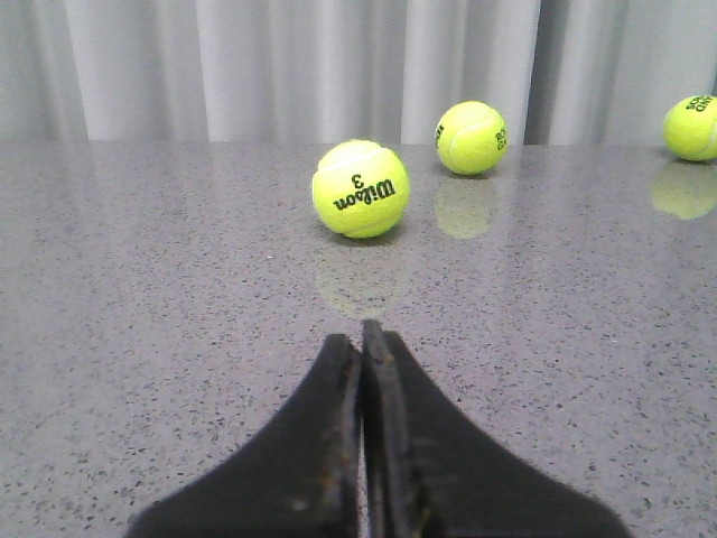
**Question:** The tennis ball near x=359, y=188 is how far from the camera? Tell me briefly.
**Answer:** Looks like 345 millimetres.

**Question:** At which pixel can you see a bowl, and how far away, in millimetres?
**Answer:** I can't find the bowl in this picture.

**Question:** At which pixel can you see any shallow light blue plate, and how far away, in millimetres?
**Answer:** I don't see the shallow light blue plate anywhere in the frame.

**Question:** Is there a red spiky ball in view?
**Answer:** no

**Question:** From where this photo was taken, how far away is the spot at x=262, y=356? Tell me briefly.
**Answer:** 256 millimetres from the camera.

